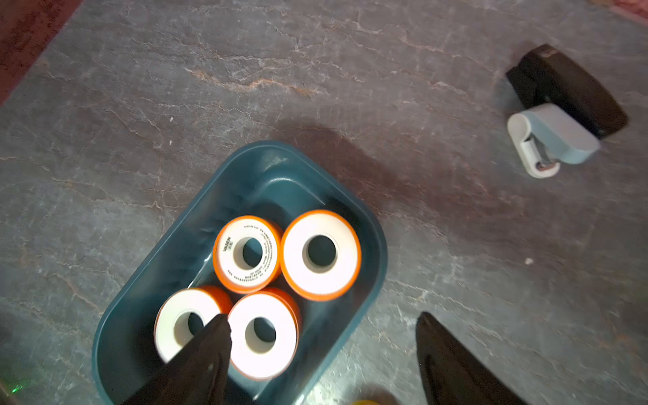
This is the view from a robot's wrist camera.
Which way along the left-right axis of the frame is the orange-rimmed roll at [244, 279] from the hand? Left
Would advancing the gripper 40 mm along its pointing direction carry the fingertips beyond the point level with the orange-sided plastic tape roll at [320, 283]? No
